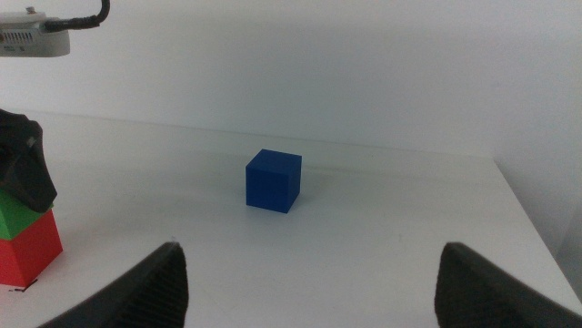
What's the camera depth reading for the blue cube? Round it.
45 cm.
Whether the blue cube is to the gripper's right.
No.
